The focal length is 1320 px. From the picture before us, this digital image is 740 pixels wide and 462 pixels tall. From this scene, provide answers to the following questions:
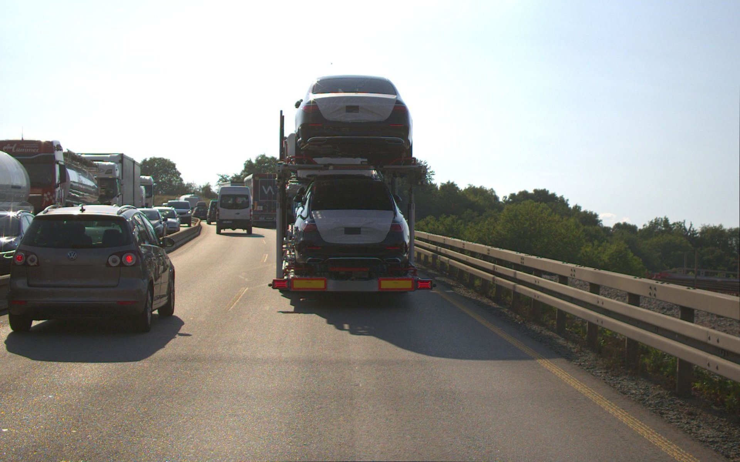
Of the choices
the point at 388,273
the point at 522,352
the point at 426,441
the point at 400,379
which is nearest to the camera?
the point at 426,441

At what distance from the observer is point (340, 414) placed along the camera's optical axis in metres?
10.0

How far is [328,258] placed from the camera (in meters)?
20.3

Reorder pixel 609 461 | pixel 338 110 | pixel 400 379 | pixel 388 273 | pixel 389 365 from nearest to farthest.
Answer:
pixel 609 461
pixel 400 379
pixel 389 365
pixel 338 110
pixel 388 273

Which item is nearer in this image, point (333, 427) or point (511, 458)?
point (511, 458)

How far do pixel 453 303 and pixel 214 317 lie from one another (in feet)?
16.3

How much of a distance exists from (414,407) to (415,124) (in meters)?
10.1

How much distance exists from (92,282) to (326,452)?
7.38 metres

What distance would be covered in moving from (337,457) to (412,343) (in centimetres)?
735

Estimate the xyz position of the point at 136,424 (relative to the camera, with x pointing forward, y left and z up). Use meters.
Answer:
(9.52, 1.67, -1.42)

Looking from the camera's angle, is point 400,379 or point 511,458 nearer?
point 511,458

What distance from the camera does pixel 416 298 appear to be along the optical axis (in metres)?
20.4

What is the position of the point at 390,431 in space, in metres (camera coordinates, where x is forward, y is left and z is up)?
(9.32, -0.16, -1.44)

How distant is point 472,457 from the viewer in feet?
27.7

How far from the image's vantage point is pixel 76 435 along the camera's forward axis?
9194 millimetres

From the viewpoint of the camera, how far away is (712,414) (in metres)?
10.3

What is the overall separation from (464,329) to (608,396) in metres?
6.37

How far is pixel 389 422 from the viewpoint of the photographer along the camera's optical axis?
31.9 ft

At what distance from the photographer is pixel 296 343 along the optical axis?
50.9ft

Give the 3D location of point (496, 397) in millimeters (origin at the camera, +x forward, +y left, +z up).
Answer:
(11069, -1080, -1430)

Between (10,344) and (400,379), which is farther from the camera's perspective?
(10,344)

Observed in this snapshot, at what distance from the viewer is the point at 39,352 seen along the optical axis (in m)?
14.1

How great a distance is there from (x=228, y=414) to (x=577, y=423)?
264 cm
